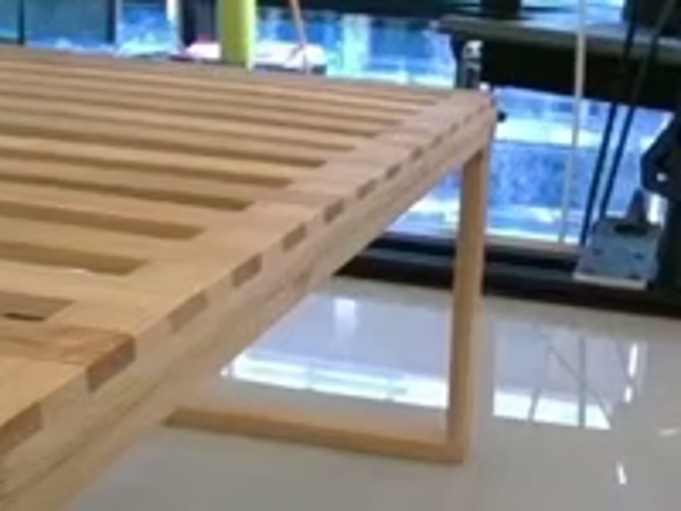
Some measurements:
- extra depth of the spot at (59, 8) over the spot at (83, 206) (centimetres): 276
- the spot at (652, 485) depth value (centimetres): 50
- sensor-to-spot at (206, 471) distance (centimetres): 51
